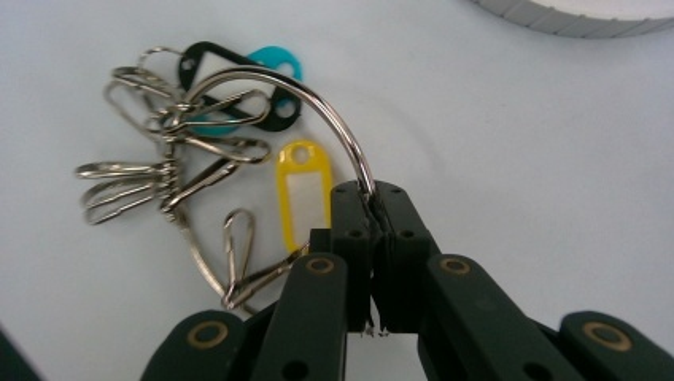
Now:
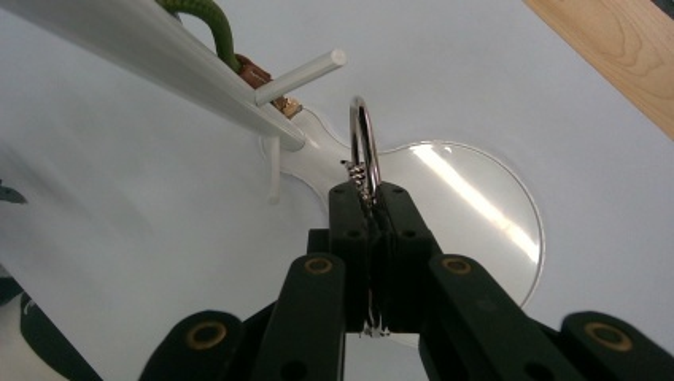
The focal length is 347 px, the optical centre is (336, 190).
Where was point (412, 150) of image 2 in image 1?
out of view
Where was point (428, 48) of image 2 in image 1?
out of view
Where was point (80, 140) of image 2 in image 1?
out of view
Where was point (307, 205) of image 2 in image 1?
out of view
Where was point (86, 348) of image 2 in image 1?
out of view
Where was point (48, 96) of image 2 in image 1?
out of view
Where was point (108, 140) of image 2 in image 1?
out of view
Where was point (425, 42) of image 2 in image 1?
out of view
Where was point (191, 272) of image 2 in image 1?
out of view
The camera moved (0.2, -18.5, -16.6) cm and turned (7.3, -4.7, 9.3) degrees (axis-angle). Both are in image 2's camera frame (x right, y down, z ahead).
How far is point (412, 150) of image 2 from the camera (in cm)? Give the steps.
Same point in image 1: out of view, so can't triangulate
Depth ≈ 28.2 cm
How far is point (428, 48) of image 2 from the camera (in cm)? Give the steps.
Same point in image 1: out of view, so can't triangulate
Depth ≈ 28.7 cm
